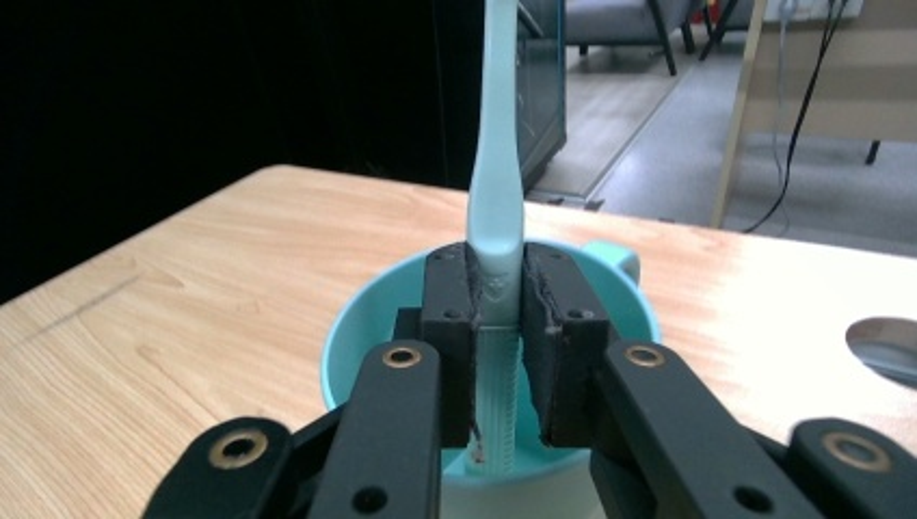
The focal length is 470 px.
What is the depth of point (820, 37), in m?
1.026
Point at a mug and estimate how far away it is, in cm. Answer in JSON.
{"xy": [546, 489], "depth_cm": 8.5}
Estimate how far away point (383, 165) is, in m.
1.385
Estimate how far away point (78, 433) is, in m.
0.242
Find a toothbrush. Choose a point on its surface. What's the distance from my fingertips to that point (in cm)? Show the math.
Where the fingertips would meet: pixel (494, 286), depth ≈ 11.2 cm
Toothbrush: pixel (494, 193), depth ≈ 8.8 cm
Forward = object depth − fingertip depth = 8.8 − 11.2 = -2.4 cm
Right of the fingertips ≈ -0.2 cm
Down from the fingertips ≈ -1.9 cm
Straight-line distance = √(forward² + right² + down²) = √((-2.4)² + (-0.2)² + (-1.9)²) = 3.1 cm
